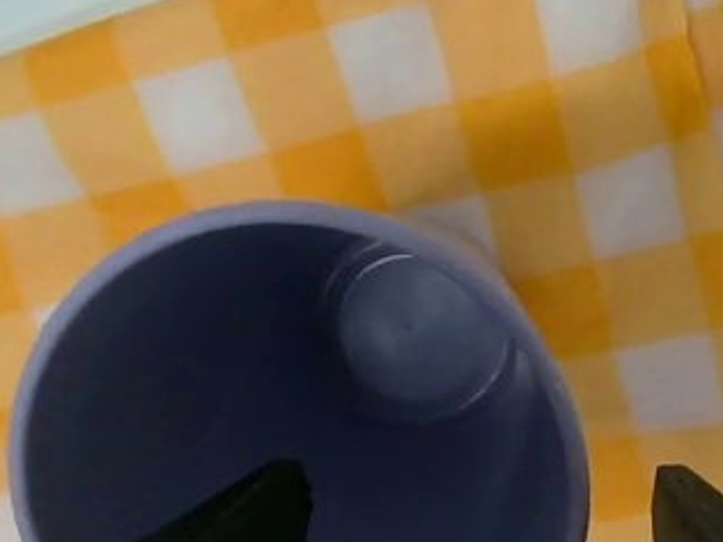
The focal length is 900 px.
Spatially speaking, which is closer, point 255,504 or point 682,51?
point 255,504

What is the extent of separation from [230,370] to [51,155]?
98 mm

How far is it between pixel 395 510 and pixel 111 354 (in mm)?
80

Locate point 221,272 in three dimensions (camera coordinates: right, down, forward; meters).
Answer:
(-0.024, 0.001, 0.167)

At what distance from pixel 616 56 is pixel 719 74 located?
28 mm

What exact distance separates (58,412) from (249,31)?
0.132 metres

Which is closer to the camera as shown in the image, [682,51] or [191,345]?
[191,345]

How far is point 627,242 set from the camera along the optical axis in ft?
0.770

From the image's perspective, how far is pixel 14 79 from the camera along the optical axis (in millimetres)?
259

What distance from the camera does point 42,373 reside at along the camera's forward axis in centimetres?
13.5

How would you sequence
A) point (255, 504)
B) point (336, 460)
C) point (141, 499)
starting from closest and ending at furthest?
point (255, 504) → point (141, 499) → point (336, 460)

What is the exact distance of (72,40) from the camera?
255mm

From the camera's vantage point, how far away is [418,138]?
240mm

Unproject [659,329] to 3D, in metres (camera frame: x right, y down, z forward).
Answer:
(0.081, 0.016, 0.237)

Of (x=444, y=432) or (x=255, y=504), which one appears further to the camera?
(x=444, y=432)

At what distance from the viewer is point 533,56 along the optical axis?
23.1cm

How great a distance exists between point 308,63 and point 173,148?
0.141ft

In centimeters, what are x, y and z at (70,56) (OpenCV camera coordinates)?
(-7.4, -5.5, 25.5)

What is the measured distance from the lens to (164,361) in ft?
0.548

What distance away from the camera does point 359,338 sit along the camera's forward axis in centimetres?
24.3

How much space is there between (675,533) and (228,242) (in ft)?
0.266

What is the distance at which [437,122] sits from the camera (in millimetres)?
238

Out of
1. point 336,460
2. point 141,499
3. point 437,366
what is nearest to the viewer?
point 141,499
